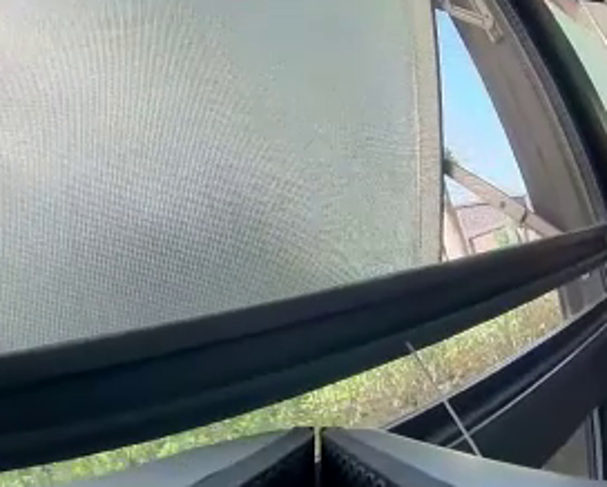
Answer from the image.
<question>how far away is pixel (x=367, y=86) from the camera in this shot</question>
<answer>Around 22.6 in.</answer>
<question>How far into the scene is pixel (x=509, y=68), counting from the camera?</question>
<answer>Its depth is about 18.4 in.</answer>
<question>For the log: distance between pixel (x=262, y=106) and pixel (x=242, y=70)?</question>
<answer>2.4 in</answer>
<question>So how far away from us is pixel (x=393, y=211) in this picture?</question>
<answer>Estimated at 25.0 in.</answer>
<question>How far is it from pixel (x=393, y=211) over to pixel (x=331, y=450)?</question>
<answer>roughly 22.9 in</answer>
<question>Is pixel (x=242, y=70) nearer to the point the photo was taken from than pixel (x=331, y=450)?</question>
<answer>No.</answer>
